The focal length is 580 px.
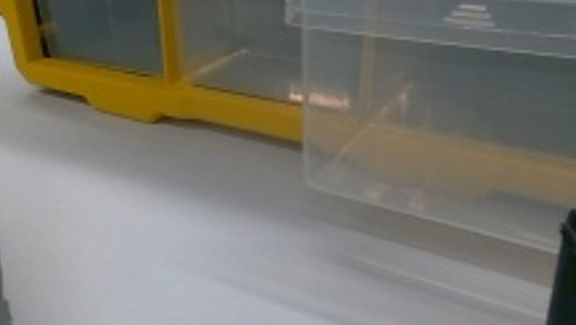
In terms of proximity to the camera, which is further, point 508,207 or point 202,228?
point 202,228

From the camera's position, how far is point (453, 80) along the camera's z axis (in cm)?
18.3

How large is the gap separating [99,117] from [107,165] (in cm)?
7.0

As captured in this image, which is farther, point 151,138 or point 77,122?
point 77,122

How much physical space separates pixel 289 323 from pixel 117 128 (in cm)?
19.8

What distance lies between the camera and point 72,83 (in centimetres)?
37.1

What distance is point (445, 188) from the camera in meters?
0.202

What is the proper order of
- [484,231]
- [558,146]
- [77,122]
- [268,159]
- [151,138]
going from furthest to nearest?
[77,122] → [151,138] → [268,159] → [484,231] → [558,146]

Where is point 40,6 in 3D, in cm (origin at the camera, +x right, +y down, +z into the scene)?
(-16.9, -10.7, 37.9)

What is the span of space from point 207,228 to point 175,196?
0.033 metres

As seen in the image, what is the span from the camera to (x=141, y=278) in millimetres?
215

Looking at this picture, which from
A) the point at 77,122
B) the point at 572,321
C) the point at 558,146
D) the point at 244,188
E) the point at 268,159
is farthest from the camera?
the point at 77,122

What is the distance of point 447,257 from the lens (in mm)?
231

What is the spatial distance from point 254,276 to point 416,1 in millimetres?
113

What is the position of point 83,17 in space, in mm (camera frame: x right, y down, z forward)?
(-133, -94, 363)

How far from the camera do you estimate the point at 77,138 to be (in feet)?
1.088

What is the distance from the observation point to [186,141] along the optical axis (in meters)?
0.326

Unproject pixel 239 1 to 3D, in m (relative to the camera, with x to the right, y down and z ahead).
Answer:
(-0.026, -0.084, 0.304)

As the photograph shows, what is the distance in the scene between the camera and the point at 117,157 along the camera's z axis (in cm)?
31.0

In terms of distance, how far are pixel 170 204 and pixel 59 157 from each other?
0.089m

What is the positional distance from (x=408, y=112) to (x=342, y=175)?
3.8 cm

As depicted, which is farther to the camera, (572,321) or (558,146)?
(558,146)

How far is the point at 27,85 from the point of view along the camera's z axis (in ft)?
1.365
